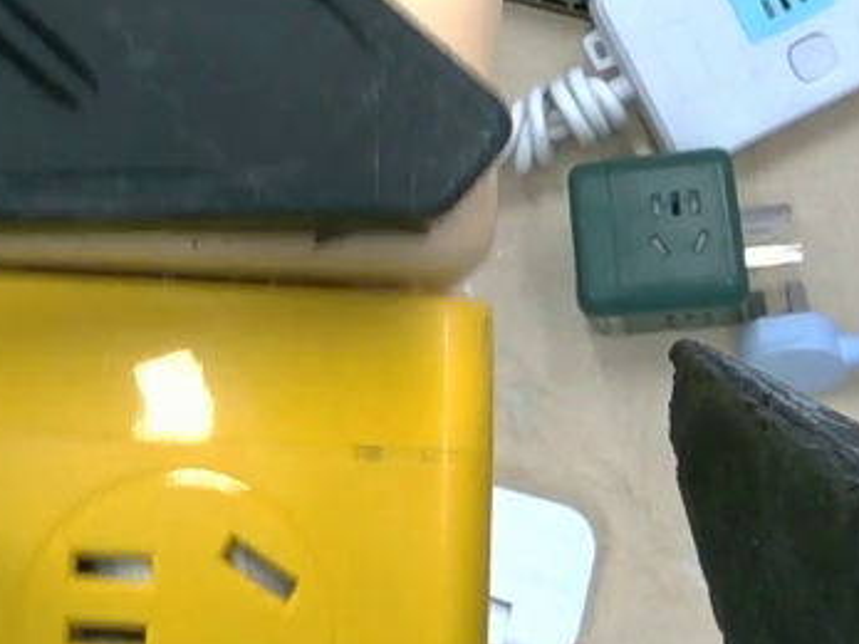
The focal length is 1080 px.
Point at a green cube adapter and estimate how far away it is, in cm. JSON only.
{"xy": [657, 234], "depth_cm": 37.1}
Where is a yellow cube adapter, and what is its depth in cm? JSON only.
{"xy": [184, 521], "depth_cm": 10.0}
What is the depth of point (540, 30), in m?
0.467
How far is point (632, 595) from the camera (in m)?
0.395
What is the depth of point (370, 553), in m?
0.100
